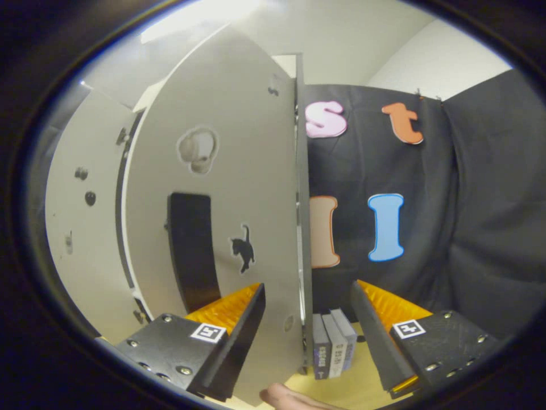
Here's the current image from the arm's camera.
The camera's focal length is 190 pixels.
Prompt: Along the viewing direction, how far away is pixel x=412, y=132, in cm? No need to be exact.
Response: ~62cm

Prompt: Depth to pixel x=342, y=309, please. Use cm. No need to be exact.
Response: ~64cm

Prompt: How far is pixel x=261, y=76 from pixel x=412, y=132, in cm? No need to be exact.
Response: ~79cm

